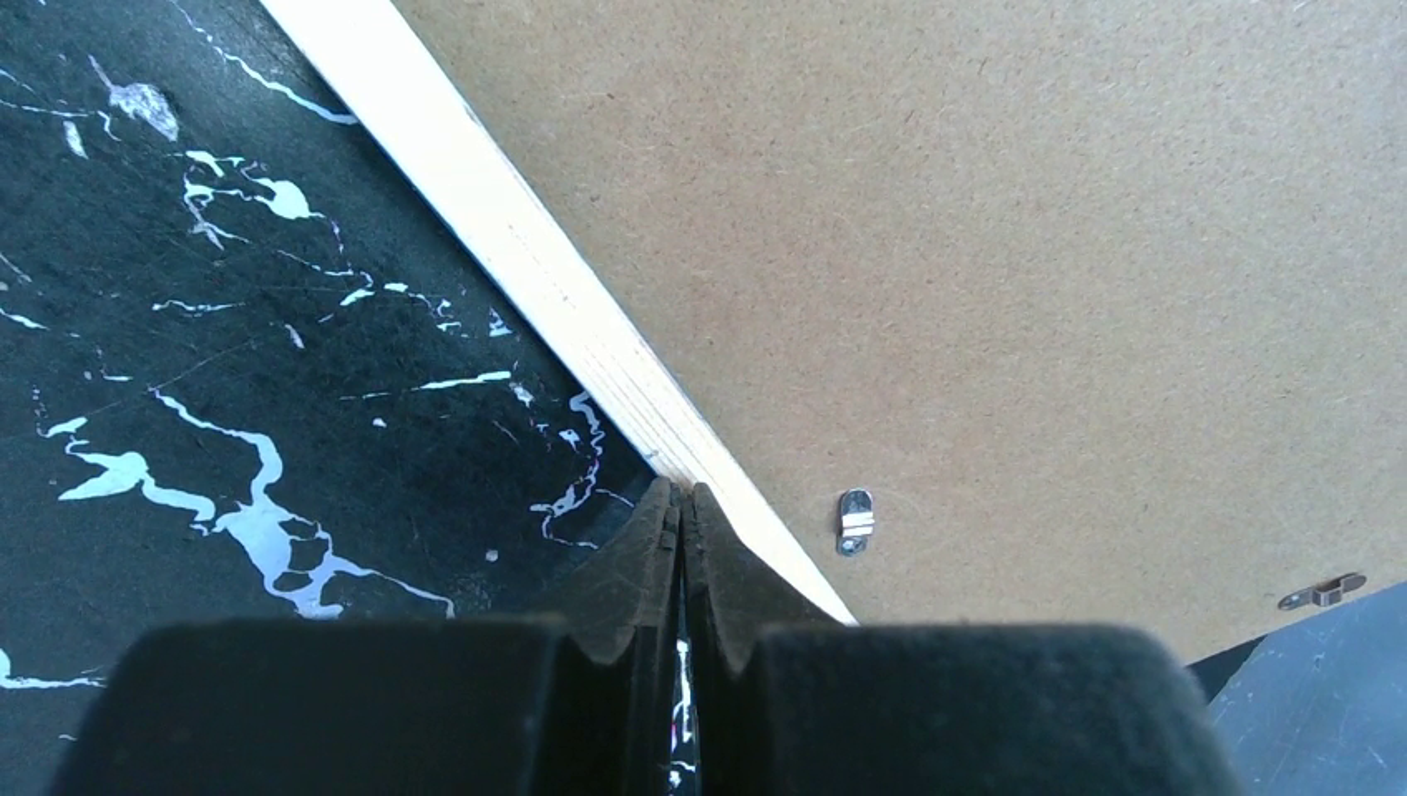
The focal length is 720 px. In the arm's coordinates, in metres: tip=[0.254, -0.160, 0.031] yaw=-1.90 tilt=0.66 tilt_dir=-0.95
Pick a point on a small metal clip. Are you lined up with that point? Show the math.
Small metal clip: pixel (856, 504)
Spot straight below the gripper: (644, 453)
Gap right in the image ≈ 0.053 m
Gap up in the image ≈ -0.018 m
Image right, in the arm's axes = (cos(yaw), sin(yaw)) = (cos(-1.90), sin(-1.90)) = (-0.323, -0.946)
Image up, in the arm's axes = (-sin(yaw), cos(yaw)) = (0.946, -0.323)
Move = gap right × image right + gap up × image up = 0.053 × (-0.323, -0.946) + (-0.018) × (0.946, -0.323) = (-0.034, -0.044) m
New position = tip + move = (0.254, -0.160) + (-0.034, -0.044) = (0.220, -0.204) m
Distance to move = √((-0.034)² + (-0.044)²) = 0.056 m
Lined up (within 0.02 m)? 0.056 ≥ 0.02, so no
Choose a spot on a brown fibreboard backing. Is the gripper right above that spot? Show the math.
Brown fibreboard backing: pixel (989, 239)
Spot straight below the gripper: (644, 453)
Gap right in the image ≈ 0.072 m
Gap up in the image ≈ 0.049 m
Image right, in the arm's axes = (cos(yaw), sin(yaw)) = (cos(-1.90), sin(-1.90)) = (-0.323, -0.946)
Image up, in the arm's axes = (-sin(yaw), cos(yaw)) = (0.946, -0.323)
Move = gap right × image right + gap up × image up = 0.072 × (-0.323, -0.946) + 0.049 × (0.946, -0.323) = (0.023, -0.084) m
New position = tip + move = (0.254, -0.160) + (0.023, -0.084) = (0.277, -0.244) m
Distance to move = √(0.023² + (-0.084)²) = 0.087 m
Lined up (within 0.02 m)? 0.087 ≥ 0.02, so no
